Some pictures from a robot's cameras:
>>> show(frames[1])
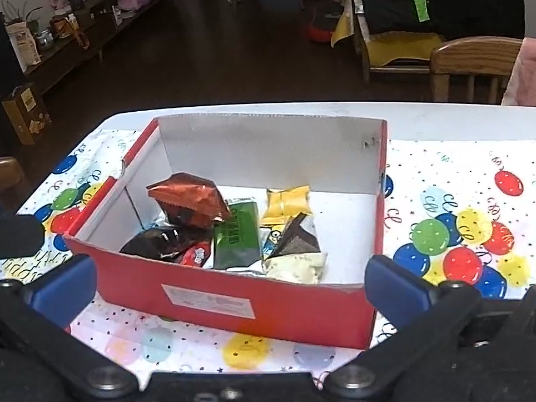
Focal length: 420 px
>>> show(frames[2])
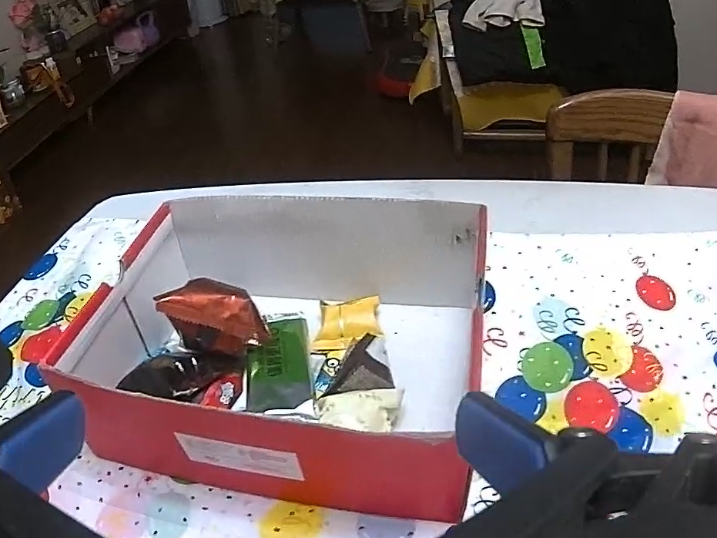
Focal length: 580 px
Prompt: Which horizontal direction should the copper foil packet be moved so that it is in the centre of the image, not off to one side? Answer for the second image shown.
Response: Right.

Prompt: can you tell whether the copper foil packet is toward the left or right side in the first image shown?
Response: Left.

